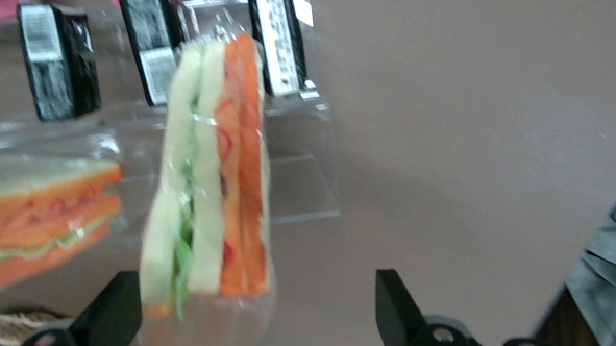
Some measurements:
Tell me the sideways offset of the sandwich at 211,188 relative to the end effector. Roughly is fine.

It comes to 1 inch left.

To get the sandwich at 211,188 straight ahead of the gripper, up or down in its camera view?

Up, in the camera frame.

